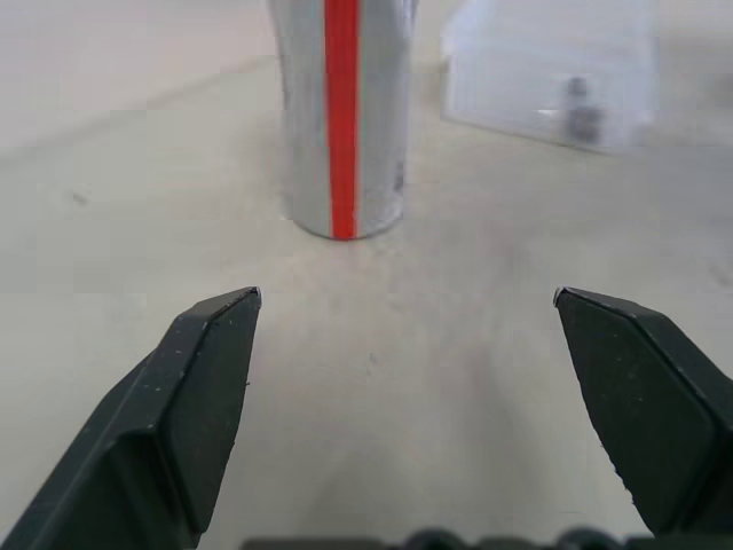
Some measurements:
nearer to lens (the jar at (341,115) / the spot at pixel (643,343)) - the spot at pixel (643,343)
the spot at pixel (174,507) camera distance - 7 centimeters
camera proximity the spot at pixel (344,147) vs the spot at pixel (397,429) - the spot at pixel (397,429)
